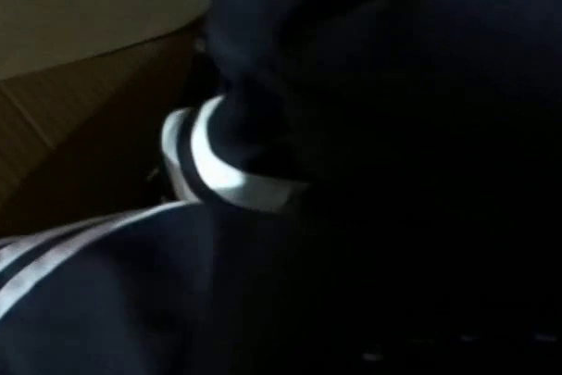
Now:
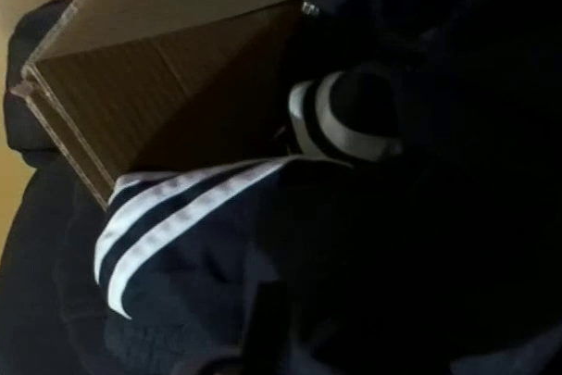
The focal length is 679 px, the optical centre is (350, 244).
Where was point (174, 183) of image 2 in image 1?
out of view
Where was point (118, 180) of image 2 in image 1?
out of view
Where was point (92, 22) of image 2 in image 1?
out of view
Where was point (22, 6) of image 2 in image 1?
out of view
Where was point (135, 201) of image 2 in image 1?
out of view
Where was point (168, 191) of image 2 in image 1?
out of view
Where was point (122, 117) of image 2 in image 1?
out of view
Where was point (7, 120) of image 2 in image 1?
out of view
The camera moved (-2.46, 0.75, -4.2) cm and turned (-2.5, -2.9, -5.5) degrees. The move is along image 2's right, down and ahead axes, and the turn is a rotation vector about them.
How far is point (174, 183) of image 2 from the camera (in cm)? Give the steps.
Same point in image 1: out of view, so can't triangulate
Depth by eye ≈ 22.5 cm
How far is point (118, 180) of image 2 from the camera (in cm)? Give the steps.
Same point in image 1: out of view, so can't triangulate
Depth by eye ≈ 25.0 cm
